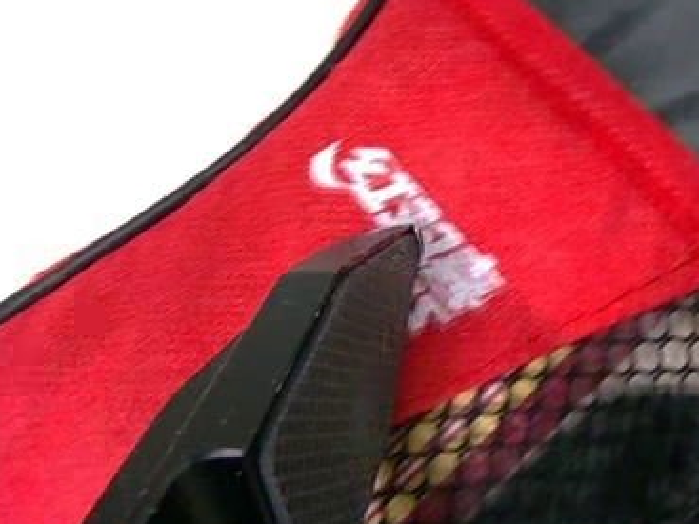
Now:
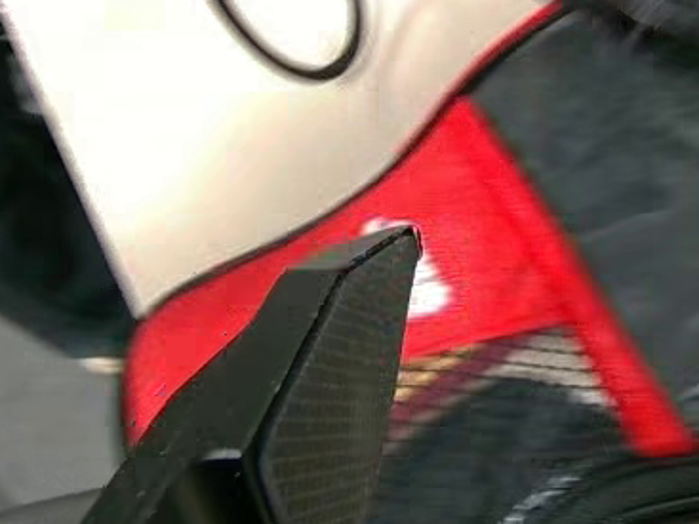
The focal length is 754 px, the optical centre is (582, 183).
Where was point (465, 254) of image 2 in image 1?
[508, 192]
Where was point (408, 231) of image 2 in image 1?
on the gripper
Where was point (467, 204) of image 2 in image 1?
[491, 104]
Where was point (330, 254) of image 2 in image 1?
on the gripper
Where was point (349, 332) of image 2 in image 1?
on the gripper
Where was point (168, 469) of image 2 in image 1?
on the gripper
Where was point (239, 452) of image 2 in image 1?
on the gripper
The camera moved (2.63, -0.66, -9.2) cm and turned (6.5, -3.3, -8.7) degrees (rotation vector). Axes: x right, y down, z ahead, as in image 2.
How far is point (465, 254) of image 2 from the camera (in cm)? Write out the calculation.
In image 1: (508, 192)
Lens distortion: small
With the camera's turn undone = (508, 192) rotated by (-6.5, 3.3, 8.7) degrees = (544, 269)
Disparity in x = 544 − 465 = 79 px
Pixels from centre = 544 − 582 = -38 px
Depth = (focal length × move right − pixels from centre × move ahead) ÷ disparity = (754 × 2.63 − (-38) × (-9.2)) ÷ 79 = (1983.02 − 349.6) ÷ 79 = 1633.42 ÷ 79 = 20.7 cm
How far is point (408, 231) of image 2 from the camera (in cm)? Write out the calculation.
In image 1: it moves with the camera, so can't triangulate
Depth by eye ≈ 10.4 cm
